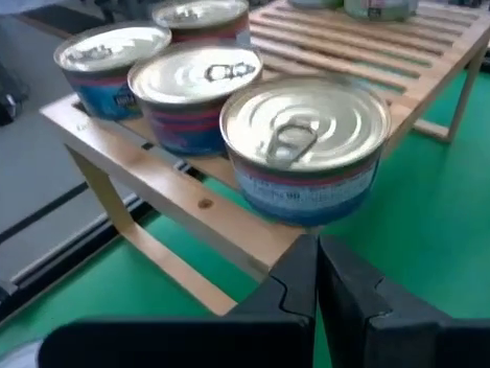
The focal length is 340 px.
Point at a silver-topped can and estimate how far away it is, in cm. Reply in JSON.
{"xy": [184, 83], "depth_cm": 21.2}
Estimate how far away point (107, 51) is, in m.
0.253
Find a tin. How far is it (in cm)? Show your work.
Pixel: (304, 123)
Edge pixels: (228, 151), (379, 151)
Size in pixels = 379 - 228 = 151 px
True size ≈ 7.1 cm
Distance from the camera = focal length · true size / size in pixels = 340 · 7.1 / 151 = 16.0 cm
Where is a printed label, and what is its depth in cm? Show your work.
Pixel: (288, 198)
Edge pixels: (243, 190), (370, 185)
Size in pixels = √((370 - 243)² + (190 - 185)²) = 127 px
True size ≈ 6.4 cm
Distance from the camera = focal length · true size / size in pixels = 340 · 6.4 / 127 = 17.1 cm
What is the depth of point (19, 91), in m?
2.328
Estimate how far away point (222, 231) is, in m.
0.178
